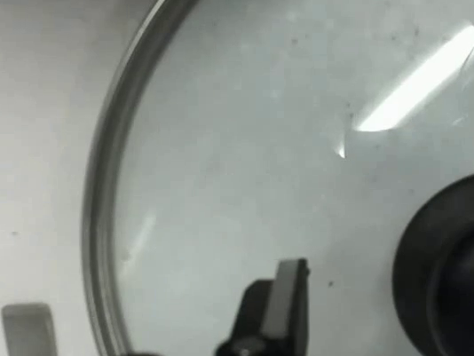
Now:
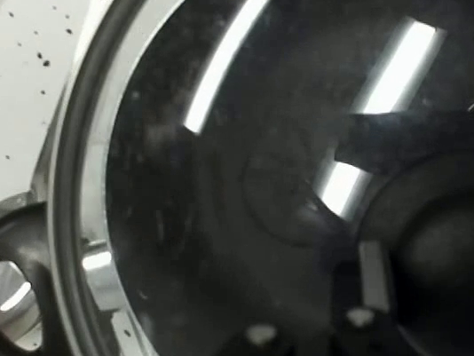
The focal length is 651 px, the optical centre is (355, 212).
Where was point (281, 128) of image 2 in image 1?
out of view
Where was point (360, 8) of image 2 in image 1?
out of view
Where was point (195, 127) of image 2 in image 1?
out of view
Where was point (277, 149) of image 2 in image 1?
out of view
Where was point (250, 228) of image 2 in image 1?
out of view
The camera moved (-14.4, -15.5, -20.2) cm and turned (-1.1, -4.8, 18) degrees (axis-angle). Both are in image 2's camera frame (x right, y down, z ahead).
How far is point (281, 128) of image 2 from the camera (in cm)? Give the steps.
Same point in image 1: out of view, so can't triangulate
Estimated depth ~ 20.5 cm
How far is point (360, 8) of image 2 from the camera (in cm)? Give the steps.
Same point in image 1: out of view, so can't triangulate
Estimated depth ~ 19.9 cm
